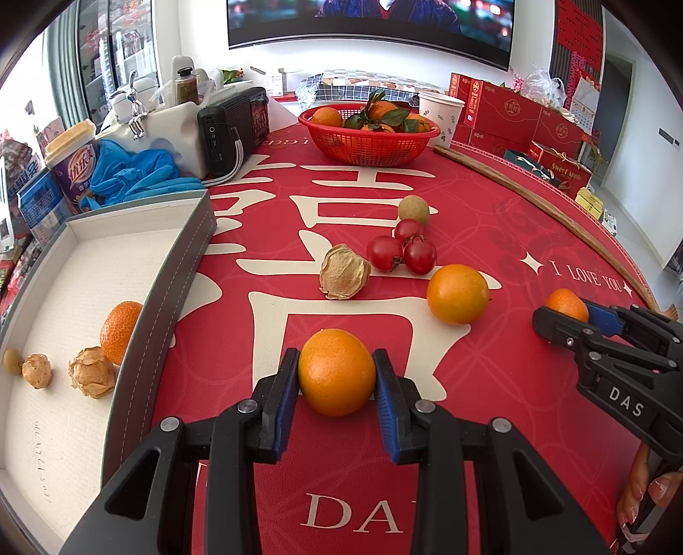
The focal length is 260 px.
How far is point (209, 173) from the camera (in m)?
0.255
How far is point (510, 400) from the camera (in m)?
0.111
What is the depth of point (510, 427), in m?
0.060
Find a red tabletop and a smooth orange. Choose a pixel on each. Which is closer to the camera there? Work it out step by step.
Red tabletop: at (512, 239), depth: about 19.8 cm
Smooth orange: at (336, 372), depth: about 9.4 cm
Compare the depths: 9.4 < 19.8
Closer: smooth orange
